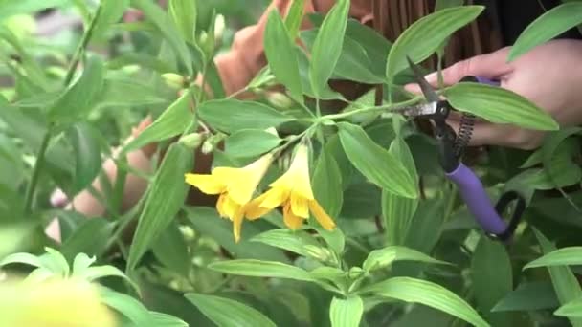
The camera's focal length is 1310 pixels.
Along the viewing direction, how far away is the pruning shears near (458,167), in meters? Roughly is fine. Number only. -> 1.02
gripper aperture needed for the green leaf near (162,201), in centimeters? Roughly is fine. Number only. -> 3
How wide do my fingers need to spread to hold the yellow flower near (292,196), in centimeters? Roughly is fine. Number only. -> 6
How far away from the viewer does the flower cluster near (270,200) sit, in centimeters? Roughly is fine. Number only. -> 90
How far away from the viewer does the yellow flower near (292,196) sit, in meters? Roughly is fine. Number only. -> 0.91
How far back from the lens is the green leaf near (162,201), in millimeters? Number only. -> 1034
